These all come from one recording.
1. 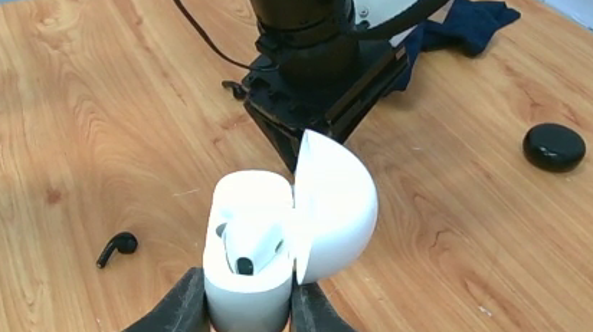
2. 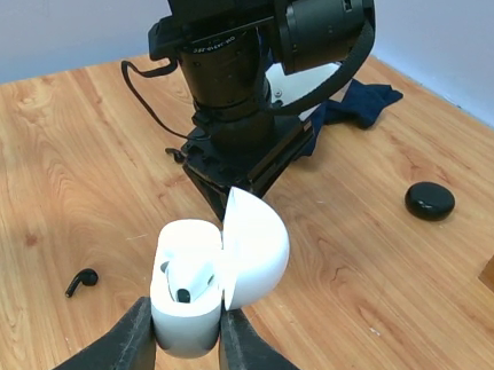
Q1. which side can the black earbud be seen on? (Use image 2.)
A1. left

